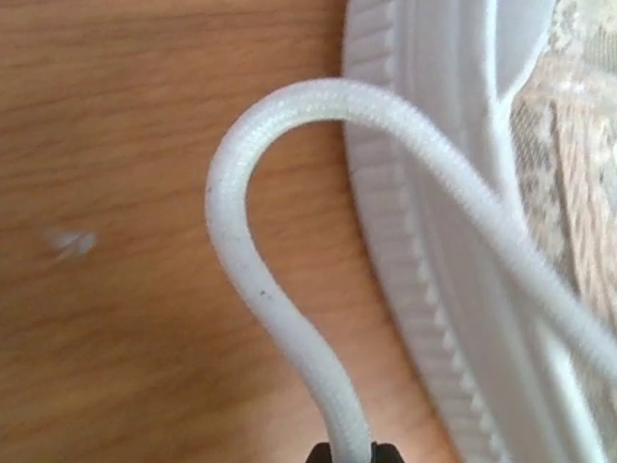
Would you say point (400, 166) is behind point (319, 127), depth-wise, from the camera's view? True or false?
False
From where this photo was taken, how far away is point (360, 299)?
12.9 centimeters
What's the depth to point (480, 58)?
9.6 centimeters
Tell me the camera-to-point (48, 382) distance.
11.0 centimeters
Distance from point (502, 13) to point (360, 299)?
6.5 centimeters
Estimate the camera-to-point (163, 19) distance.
12.2 centimeters
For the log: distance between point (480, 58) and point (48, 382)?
9.8 centimeters
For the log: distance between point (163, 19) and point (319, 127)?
3.8 centimeters
